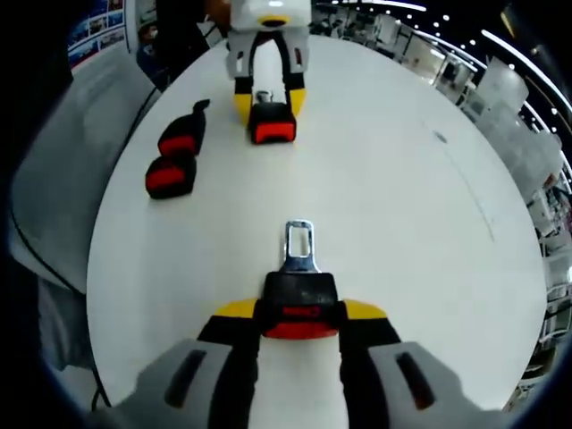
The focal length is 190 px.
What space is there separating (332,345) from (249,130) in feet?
0.81

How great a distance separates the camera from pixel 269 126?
0.19m

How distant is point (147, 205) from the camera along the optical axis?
0.519 ft

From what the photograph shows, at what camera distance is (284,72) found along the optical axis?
0.590ft

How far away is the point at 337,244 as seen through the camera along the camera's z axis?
0.526ft

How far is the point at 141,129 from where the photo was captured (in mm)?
221

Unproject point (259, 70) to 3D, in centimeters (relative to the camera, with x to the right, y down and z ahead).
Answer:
(-7.8, -36.0, 35.2)

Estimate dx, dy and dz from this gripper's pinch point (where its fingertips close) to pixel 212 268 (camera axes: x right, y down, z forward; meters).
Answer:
(-0.068, -0.021, 0.014)

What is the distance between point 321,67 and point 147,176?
1.700 feet

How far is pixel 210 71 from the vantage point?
1.141 ft

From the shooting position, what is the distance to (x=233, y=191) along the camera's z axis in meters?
0.17

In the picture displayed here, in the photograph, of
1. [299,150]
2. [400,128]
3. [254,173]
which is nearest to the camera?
[254,173]

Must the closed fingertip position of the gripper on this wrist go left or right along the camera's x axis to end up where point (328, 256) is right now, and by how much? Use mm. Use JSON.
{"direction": "right", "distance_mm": 27}

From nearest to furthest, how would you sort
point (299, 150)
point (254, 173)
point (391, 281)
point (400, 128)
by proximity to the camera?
1. point (391, 281)
2. point (254, 173)
3. point (299, 150)
4. point (400, 128)

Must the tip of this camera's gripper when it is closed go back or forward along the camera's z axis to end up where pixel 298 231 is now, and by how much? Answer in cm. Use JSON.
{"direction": "forward", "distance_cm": 3.7}

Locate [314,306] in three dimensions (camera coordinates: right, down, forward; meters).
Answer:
(0.014, 0.056, 0.110)

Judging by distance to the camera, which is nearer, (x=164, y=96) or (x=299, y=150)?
(x=299, y=150)

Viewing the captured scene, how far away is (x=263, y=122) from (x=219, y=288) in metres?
0.17

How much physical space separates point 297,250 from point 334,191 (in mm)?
74

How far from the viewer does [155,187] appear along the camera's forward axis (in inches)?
5.82

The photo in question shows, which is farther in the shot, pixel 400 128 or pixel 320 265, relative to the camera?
pixel 400 128

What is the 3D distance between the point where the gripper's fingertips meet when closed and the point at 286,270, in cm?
2.7

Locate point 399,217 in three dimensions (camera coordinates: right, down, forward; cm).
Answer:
(11.7, -0.1, 18.1)

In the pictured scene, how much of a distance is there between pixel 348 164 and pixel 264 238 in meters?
0.13

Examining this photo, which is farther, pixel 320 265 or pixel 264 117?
pixel 264 117

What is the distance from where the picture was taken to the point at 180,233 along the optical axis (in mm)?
149

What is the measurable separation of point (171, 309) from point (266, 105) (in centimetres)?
25.0
